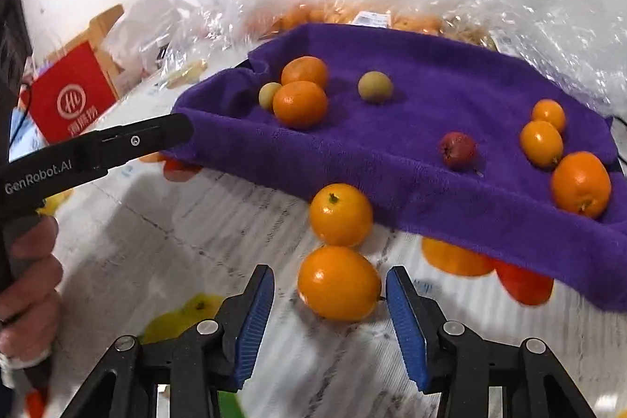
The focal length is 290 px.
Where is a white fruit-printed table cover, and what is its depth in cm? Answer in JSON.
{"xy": [335, 413], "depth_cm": 9.6}
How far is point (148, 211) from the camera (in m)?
0.177
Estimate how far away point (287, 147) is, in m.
0.157
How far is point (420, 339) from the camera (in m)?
0.074
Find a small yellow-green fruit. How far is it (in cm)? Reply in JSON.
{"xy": [376, 88], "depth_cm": 21.3}
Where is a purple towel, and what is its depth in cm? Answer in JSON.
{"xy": [568, 253], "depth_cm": 10.7}
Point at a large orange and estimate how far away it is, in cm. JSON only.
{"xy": [337, 282], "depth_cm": 11.1}
